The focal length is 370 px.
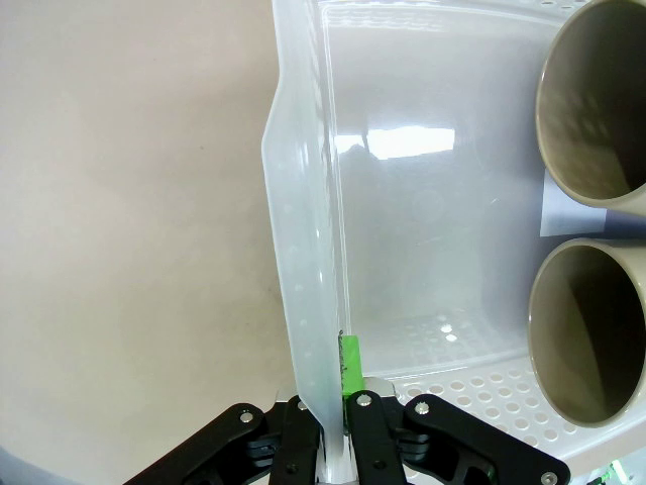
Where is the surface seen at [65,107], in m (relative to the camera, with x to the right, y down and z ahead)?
(-0.144, -0.078, 0.158)

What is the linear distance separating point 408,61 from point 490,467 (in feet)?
0.52

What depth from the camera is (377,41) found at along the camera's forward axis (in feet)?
0.48

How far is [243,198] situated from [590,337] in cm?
20.6

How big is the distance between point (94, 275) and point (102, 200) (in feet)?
0.16

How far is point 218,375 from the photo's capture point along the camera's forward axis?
20.8 centimetres

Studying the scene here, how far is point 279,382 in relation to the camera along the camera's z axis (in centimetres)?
20.7

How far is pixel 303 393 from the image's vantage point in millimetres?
94

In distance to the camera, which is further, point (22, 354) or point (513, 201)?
point (22, 354)

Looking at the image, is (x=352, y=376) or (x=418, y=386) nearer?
(x=352, y=376)

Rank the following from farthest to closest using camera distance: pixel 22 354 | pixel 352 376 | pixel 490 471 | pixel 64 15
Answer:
pixel 22 354
pixel 64 15
pixel 352 376
pixel 490 471

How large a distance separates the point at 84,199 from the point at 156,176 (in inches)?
2.03

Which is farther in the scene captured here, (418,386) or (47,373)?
(47,373)

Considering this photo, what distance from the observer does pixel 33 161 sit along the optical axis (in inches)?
6.61

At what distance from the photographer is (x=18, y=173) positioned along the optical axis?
0.17 meters

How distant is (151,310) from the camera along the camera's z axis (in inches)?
7.69

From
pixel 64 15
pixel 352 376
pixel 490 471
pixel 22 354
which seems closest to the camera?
pixel 490 471

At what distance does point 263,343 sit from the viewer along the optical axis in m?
0.20

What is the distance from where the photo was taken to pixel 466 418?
88mm

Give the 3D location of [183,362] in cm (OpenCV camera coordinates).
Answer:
(-8.5, 7.0, 20.6)

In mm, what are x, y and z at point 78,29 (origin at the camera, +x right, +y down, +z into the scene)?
(-134, -120, 143)

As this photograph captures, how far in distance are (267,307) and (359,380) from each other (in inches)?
3.47

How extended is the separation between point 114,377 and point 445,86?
26.7cm
